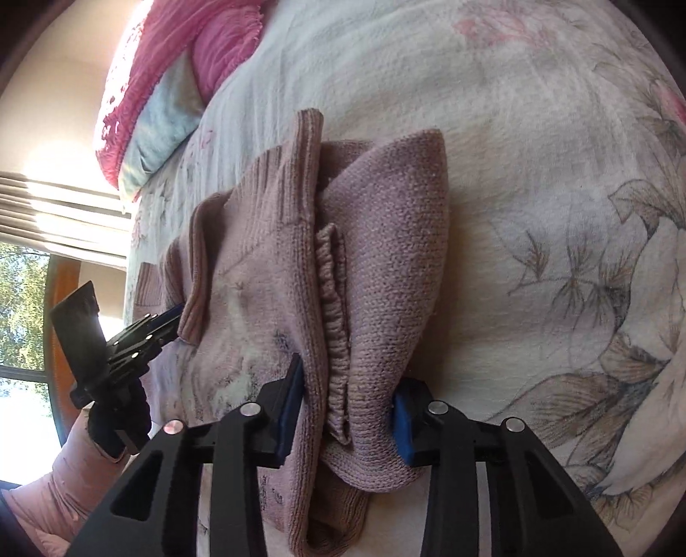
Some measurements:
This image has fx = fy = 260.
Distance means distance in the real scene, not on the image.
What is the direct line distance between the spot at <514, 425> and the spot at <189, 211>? Somewhere around 408 millimeters.
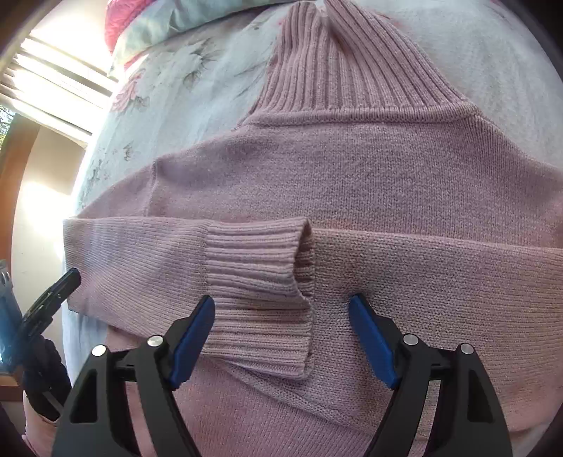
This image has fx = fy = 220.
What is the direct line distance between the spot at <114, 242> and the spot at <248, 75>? Somewhere around 222 millimeters.
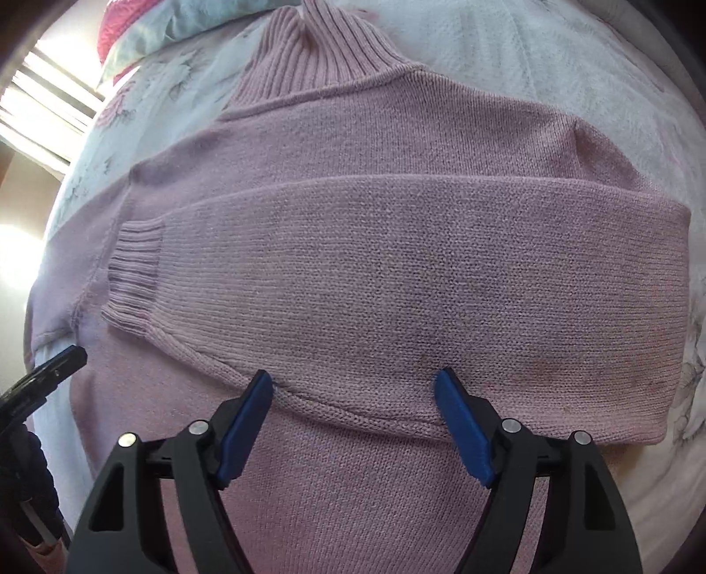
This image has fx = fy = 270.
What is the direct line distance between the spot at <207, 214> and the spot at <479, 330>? Somewhere around 169 millimeters.
